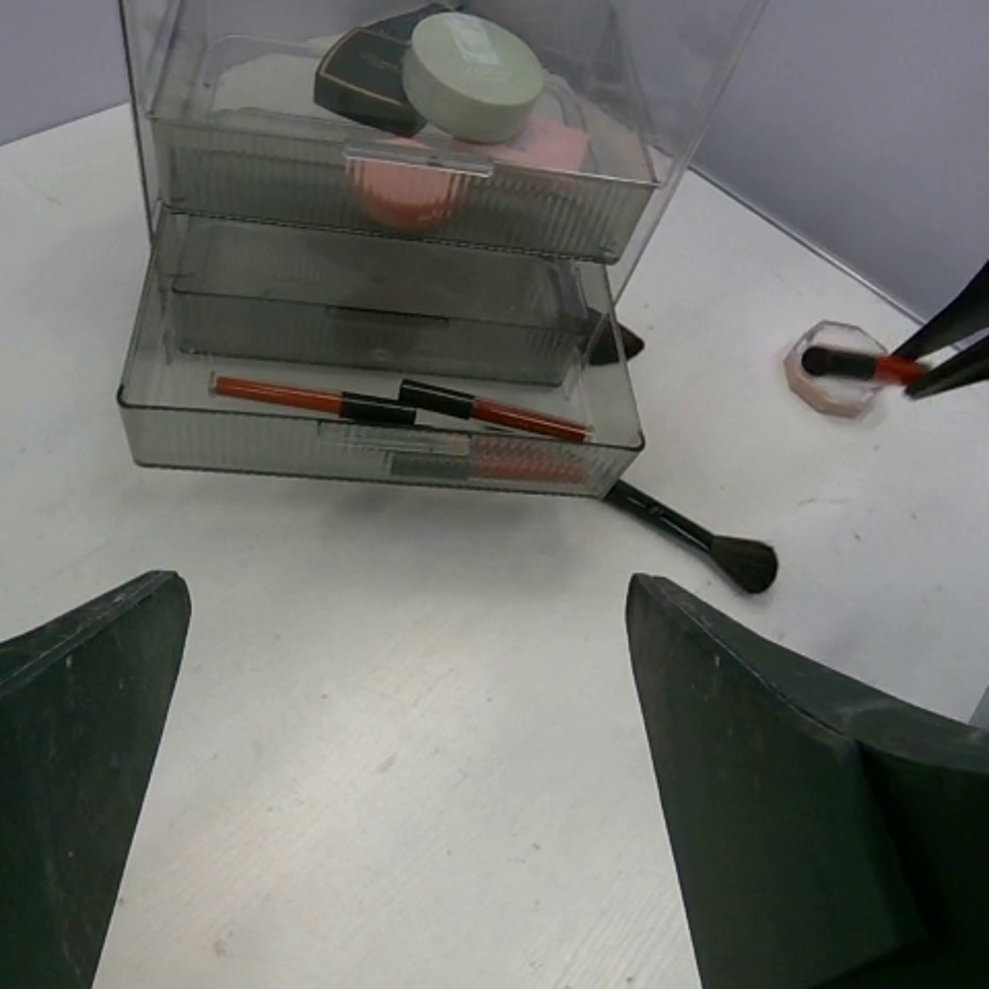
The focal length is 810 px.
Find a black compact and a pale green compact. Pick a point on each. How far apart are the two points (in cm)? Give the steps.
Black compact: at (365, 83), depth ≈ 44.5 cm
Pale green compact: at (472, 73), depth ≈ 42.6 cm
Difference across the image ≈ 5.8 cm
Depth difference = 44.5 - 42.6 = 1.9 cm
Total distance = √(difference across the image² + depth difference²) = √(5.8² + 1.9²) = 6.1 cm
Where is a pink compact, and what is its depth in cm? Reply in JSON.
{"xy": [408, 184], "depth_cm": 38.8}
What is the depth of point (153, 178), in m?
0.38
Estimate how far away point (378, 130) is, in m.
0.45
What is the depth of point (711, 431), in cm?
53.2
